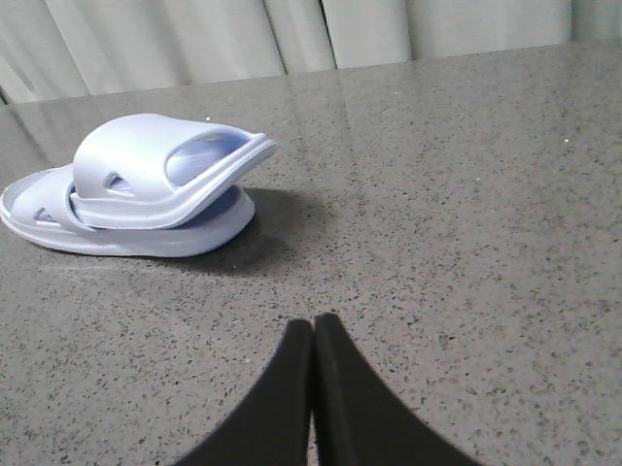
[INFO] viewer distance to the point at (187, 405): 247 millimetres
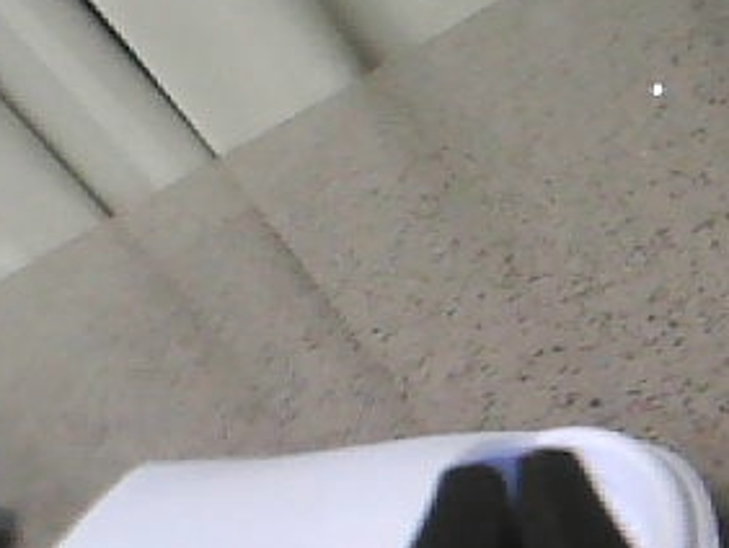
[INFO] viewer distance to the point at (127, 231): 684 millimetres
